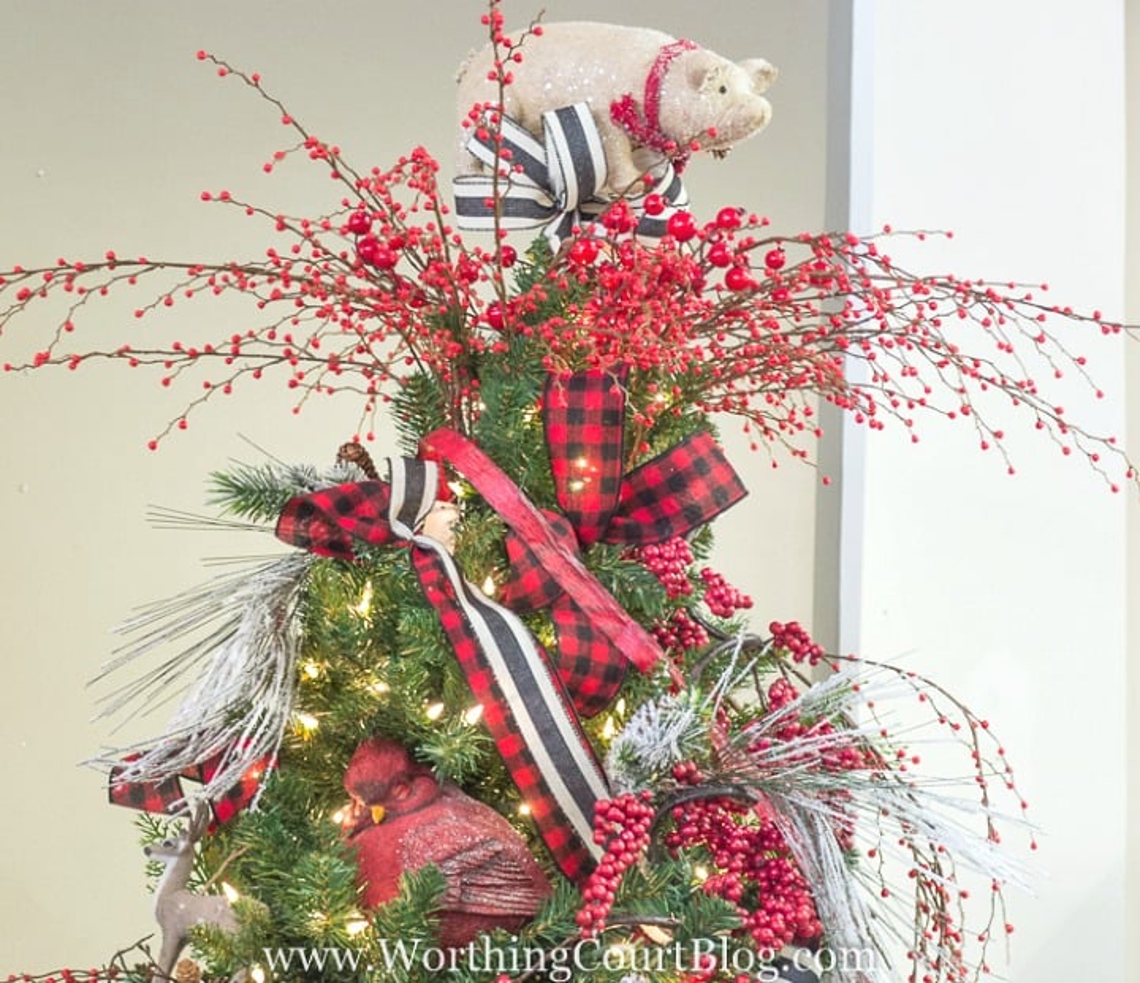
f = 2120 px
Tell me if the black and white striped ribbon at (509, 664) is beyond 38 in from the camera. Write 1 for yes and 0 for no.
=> 1
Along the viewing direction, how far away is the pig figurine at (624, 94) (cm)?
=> 205 cm
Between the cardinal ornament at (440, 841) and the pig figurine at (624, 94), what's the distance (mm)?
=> 770 mm
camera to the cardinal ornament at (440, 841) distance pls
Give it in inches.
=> 67 in
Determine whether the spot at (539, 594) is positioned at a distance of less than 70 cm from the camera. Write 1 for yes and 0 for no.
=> 0
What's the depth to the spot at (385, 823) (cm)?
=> 173 cm
